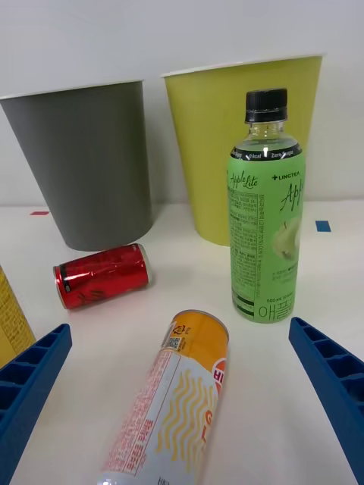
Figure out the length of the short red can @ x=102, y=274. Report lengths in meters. Estimated 0.101 meters.
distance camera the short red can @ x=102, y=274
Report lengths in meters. It's about 0.331 meters away.
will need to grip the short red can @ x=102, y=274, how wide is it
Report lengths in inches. About 2.2 inches.
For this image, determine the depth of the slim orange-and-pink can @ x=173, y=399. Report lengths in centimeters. Approximately 18.2 centimeters.
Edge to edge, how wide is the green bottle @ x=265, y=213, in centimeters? Just about 6.0 centimeters.
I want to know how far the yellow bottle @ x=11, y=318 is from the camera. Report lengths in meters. Depth: 0.213 meters.
